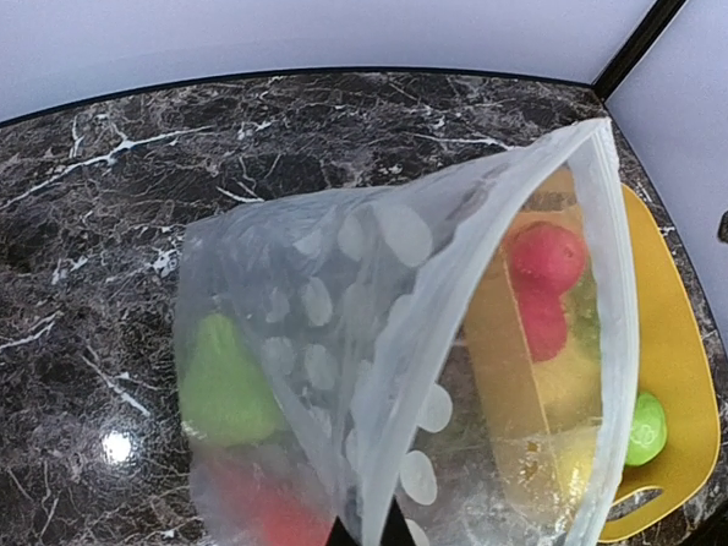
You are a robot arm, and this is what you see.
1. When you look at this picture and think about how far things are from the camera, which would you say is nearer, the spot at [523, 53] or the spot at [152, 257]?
the spot at [152, 257]
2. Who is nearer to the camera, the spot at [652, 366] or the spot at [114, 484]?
the spot at [114, 484]
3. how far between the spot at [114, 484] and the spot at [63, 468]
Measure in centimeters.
5.2 cm
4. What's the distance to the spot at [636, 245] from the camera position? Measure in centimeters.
37.6 cm
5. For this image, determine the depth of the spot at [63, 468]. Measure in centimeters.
26.8 cm
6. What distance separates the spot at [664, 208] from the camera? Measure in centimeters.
56.2 cm
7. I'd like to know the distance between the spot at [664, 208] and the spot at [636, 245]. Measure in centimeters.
28.9 cm
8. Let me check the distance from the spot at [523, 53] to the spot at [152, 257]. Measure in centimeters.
61.4 cm
